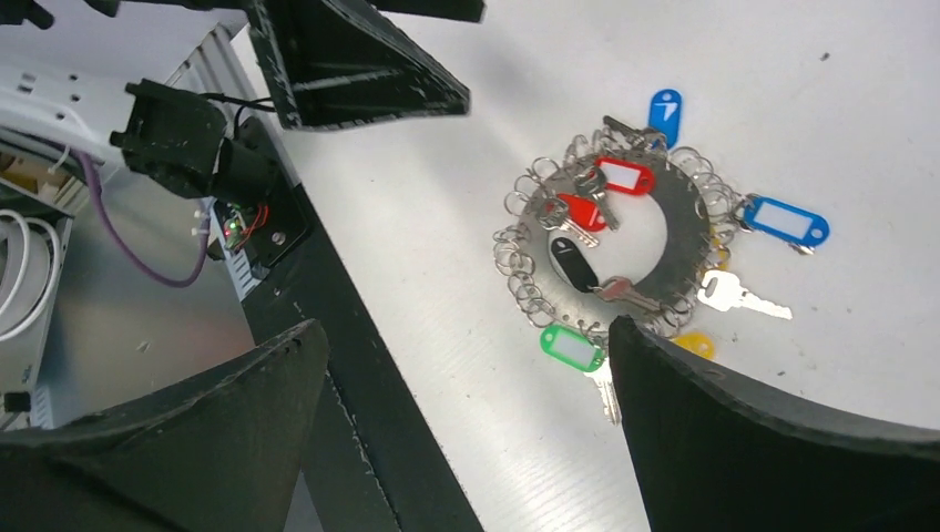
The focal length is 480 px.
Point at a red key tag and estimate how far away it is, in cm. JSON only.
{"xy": [631, 180], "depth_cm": 34.9}
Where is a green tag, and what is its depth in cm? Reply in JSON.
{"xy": [569, 348], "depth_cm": 34.0}
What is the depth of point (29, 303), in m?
0.61
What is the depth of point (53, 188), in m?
0.68
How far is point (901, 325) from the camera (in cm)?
26.4
